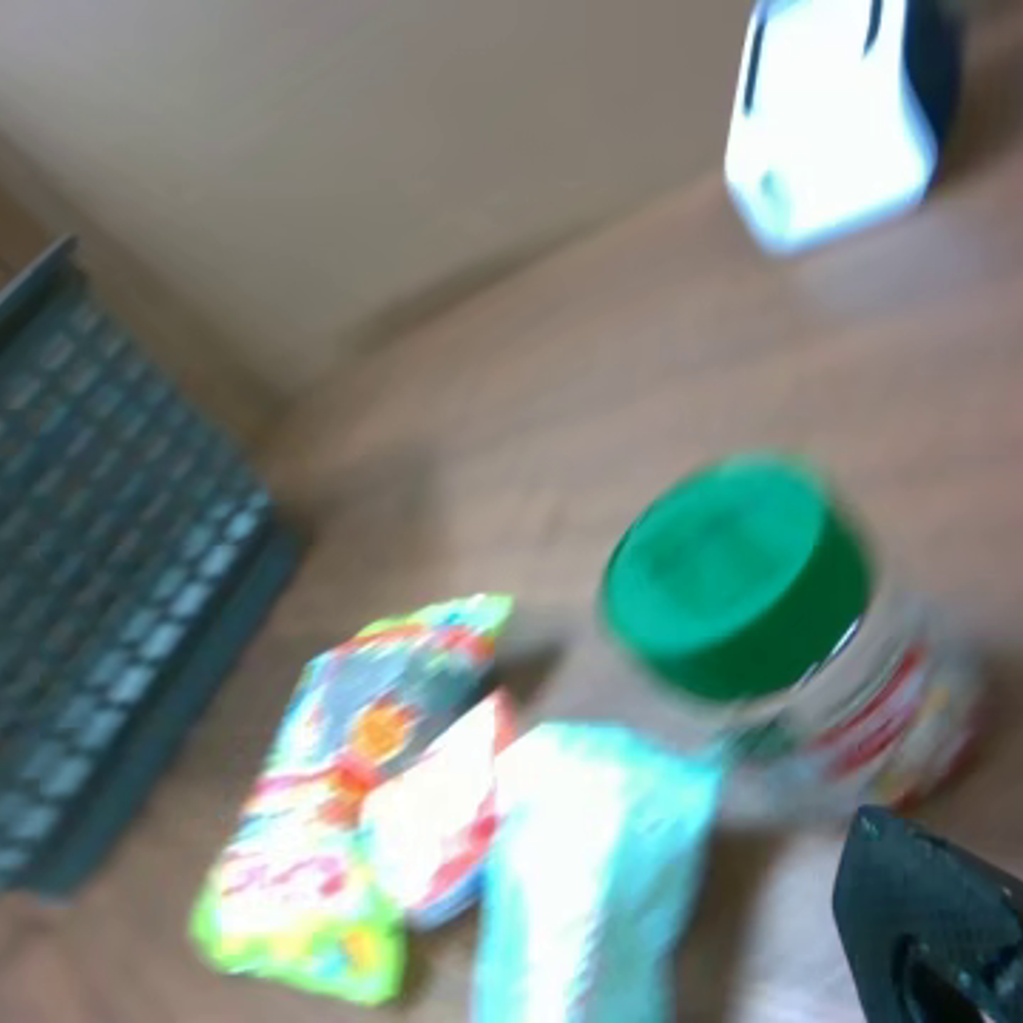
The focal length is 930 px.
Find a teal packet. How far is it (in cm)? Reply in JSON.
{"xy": [595, 865], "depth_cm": 25.5}
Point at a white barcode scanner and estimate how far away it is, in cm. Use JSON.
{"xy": [848, 80], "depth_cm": 41.7}
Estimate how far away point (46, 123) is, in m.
0.95
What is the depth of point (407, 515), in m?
0.62
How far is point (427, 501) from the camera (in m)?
0.61
